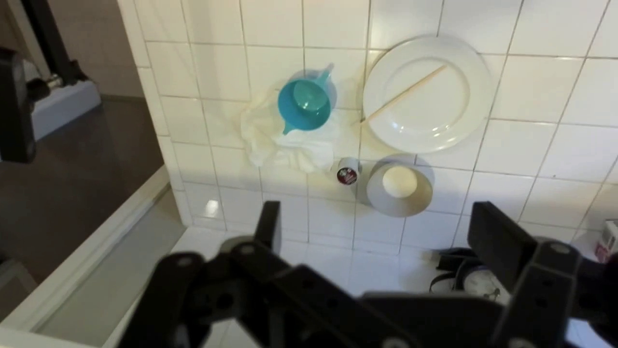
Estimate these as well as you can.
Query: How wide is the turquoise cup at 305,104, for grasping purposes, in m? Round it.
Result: 0.10
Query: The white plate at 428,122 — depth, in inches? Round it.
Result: 25
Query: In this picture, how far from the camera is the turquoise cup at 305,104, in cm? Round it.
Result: 68
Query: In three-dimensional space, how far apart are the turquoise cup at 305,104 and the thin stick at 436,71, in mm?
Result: 240
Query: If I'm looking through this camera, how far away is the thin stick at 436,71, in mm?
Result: 593
